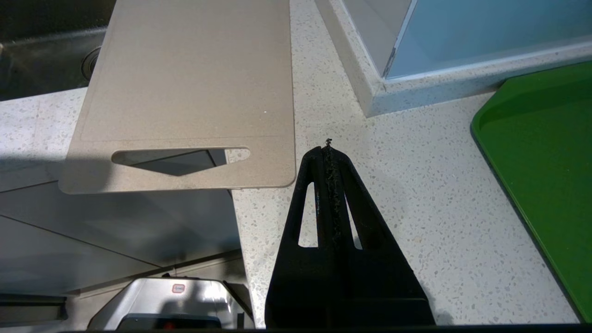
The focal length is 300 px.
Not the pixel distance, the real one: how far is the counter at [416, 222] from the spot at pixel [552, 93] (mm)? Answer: around 247 mm
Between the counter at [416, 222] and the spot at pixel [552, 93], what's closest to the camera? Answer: the counter at [416, 222]
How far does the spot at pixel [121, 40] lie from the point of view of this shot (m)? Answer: around 0.408 m
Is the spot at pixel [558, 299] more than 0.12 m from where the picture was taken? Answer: yes
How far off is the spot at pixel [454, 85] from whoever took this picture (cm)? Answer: around 34.7 cm
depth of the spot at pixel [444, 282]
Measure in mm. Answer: around 276 mm
